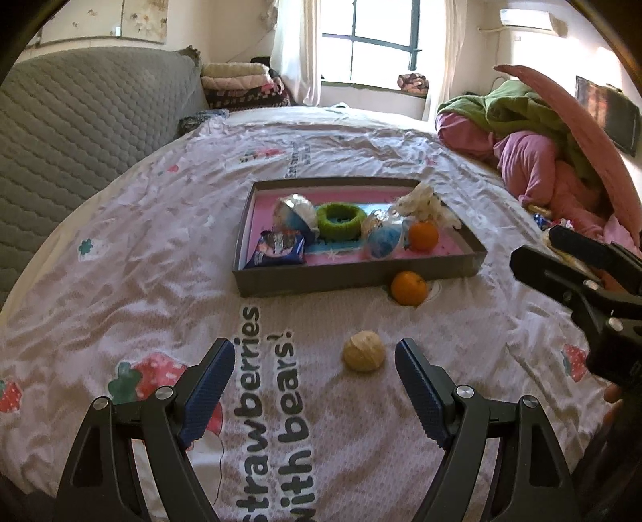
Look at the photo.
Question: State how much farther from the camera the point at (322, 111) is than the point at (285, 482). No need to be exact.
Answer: Roughly 45 inches.

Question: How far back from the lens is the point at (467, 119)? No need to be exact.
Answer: Close to 28 inches.

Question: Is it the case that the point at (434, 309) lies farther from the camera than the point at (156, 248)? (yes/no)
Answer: No

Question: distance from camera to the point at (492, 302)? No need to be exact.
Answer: Roughly 9 inches from the viewpoint.

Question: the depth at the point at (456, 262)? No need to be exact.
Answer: Approximately 10 inches.

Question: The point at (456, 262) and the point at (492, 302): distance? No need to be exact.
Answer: It comes to 3 inches.

